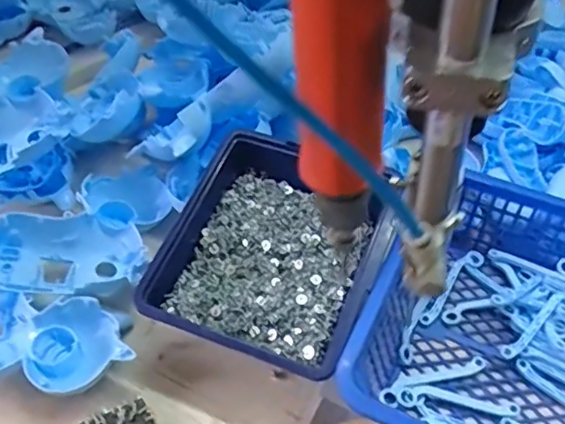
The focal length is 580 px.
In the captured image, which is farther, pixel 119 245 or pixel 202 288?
pixel 119 245

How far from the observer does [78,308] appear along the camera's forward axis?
0.424 meters

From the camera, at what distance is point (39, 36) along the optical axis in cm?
51.9

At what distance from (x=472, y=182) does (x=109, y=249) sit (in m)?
0.291

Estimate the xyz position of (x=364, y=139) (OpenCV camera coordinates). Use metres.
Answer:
(0.030, -0.027, 0.215)

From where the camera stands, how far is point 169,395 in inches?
15.83

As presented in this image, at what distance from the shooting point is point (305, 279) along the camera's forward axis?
417 millimetres

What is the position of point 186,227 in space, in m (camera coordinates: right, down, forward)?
(-0.070, 0.011, 0.424)

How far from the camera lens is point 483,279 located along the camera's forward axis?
1.489 ft

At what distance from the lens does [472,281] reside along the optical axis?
0.455 m

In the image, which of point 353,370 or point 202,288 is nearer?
point 353,370

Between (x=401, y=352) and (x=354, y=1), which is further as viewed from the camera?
(x=401, y=352)

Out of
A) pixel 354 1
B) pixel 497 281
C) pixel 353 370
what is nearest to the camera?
pixel 354 1

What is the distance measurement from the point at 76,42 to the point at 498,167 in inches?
18.03

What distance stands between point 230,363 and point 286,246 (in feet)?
0.307

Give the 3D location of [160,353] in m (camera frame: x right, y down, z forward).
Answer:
(-0.088, 0.103, 0.422)

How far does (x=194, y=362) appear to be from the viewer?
0.420 m

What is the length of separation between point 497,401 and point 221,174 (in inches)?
10.06

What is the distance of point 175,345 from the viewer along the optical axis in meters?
0.429

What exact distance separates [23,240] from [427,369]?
31.5cm

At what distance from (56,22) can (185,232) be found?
0.354 metres

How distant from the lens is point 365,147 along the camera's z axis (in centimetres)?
21.7

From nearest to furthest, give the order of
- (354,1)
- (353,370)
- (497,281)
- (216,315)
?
1. (354,1)
2. (353,370)
3. (216,315)
4. (497,281)
